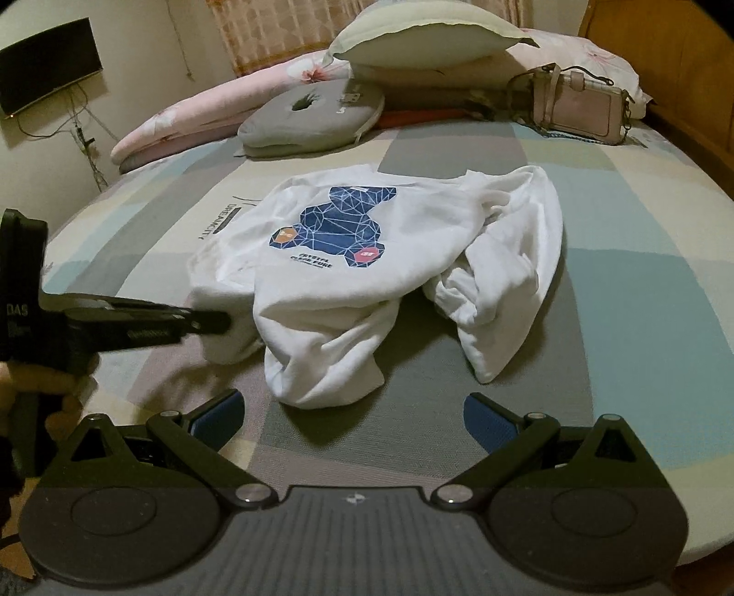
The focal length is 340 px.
point (247, 145) camera range - 0.679 m
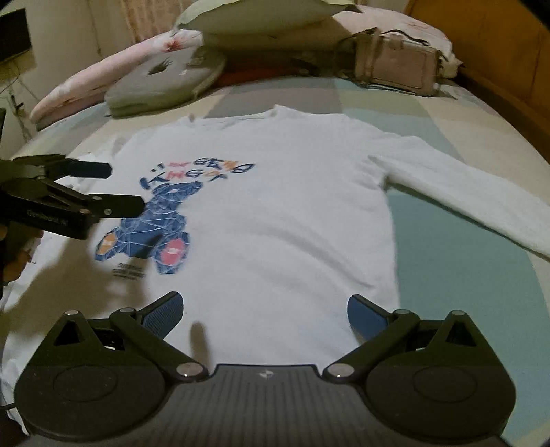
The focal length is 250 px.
point (454, 236) camera range - 0.180 m
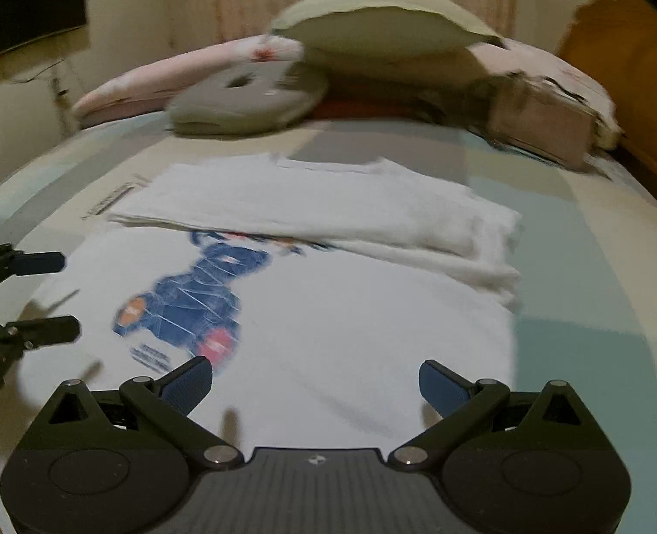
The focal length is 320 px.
point (526, 493) camera range - 0.037 m
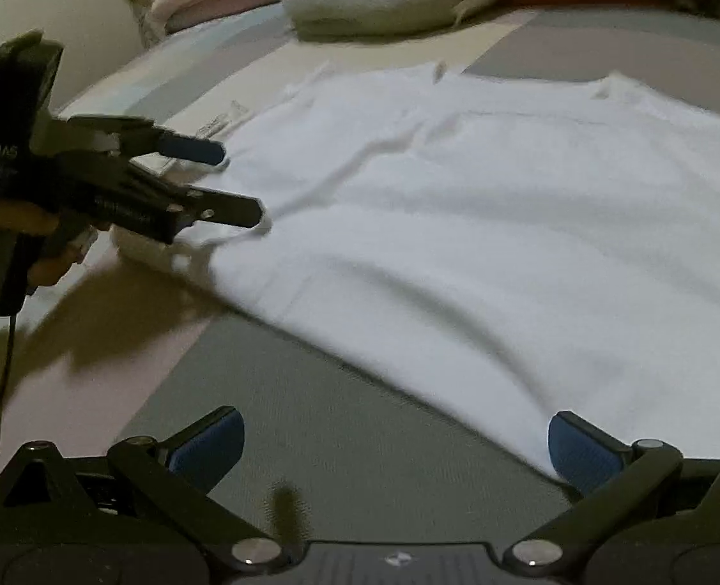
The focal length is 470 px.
point (131, 105) camera range - 0.673 m
